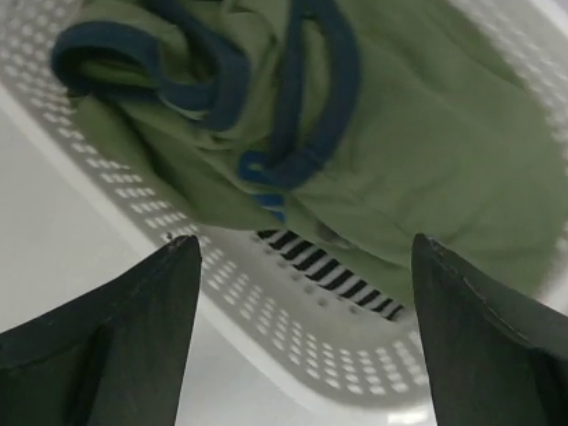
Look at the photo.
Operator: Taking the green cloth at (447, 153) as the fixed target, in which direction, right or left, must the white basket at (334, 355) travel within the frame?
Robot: Right
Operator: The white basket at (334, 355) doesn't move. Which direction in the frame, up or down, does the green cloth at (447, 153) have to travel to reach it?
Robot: Down
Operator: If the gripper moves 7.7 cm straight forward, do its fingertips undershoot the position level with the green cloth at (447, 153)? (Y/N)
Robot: Y
